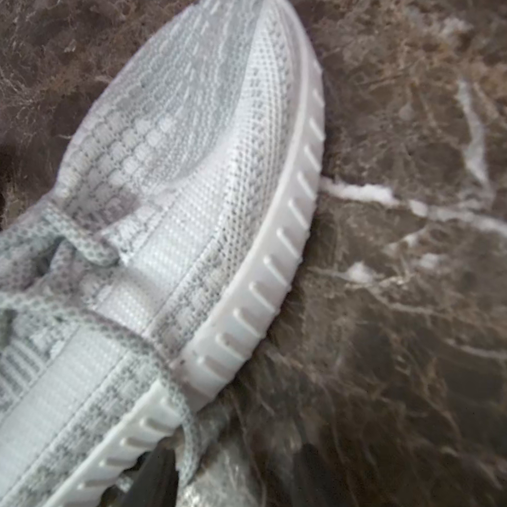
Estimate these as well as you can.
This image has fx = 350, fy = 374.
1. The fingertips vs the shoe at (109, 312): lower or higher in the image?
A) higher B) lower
B
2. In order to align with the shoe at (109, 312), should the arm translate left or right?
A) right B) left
B
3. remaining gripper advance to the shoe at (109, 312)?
0.020 m
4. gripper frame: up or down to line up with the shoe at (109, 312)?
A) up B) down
A
